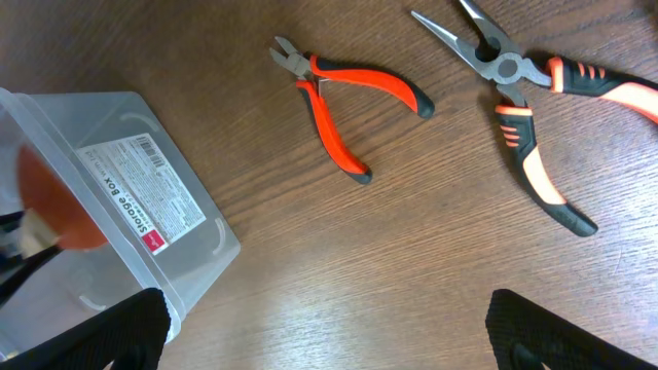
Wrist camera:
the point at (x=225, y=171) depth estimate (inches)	11.1
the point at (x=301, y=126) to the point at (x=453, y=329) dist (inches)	7.8
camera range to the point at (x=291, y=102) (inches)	9.4
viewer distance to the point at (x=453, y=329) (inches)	10.3
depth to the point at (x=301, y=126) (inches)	9.6
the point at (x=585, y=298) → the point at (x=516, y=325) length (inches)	7.6
